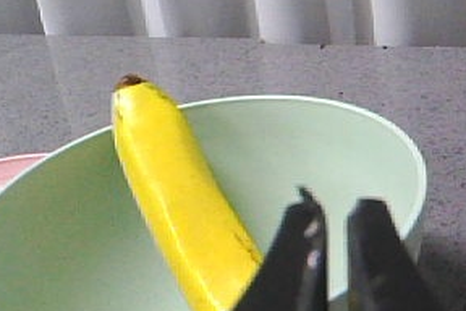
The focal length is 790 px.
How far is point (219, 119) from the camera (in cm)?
43.5
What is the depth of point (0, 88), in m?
0.787
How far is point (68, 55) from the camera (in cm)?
86.2
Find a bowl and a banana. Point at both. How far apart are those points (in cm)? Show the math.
Bowl: pixel (70, 297), depth ~ 37.1 cm
Banana: pixel (204, 240), depth ~ 36.8 cm
Gap in the image plane ~ 6.8 cm
Depth gap = 37.1 - 36.8 = 0.3 cm
Straight-line distance = sqrt(gap in the image plane**2 + depth gap**2) = sqrt(6.8**2 + 0.3**2) = 6.8 cm
